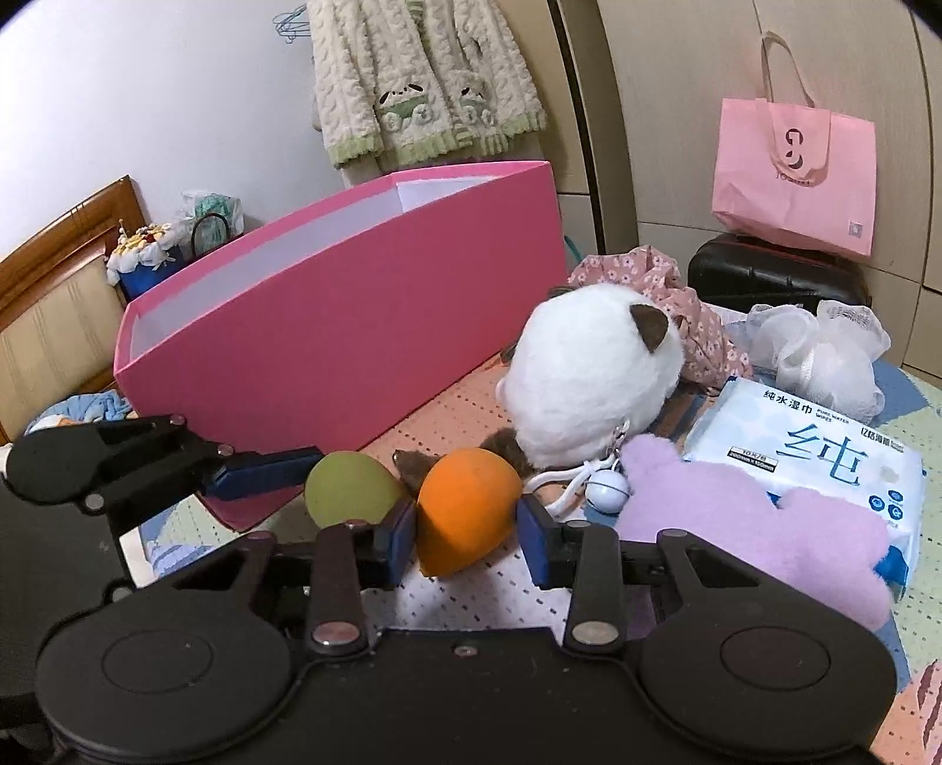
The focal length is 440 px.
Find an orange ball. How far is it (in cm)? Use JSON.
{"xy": [469, 495], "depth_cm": 15.3}
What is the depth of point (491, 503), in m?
0.153
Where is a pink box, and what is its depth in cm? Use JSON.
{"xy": [341, 314], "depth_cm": 20.8}
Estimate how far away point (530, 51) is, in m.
0.885
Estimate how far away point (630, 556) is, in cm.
8.9
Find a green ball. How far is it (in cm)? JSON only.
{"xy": [348, 484], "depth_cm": 17.4}
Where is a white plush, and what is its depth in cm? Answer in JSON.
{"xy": [583, 373], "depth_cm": 16.5}
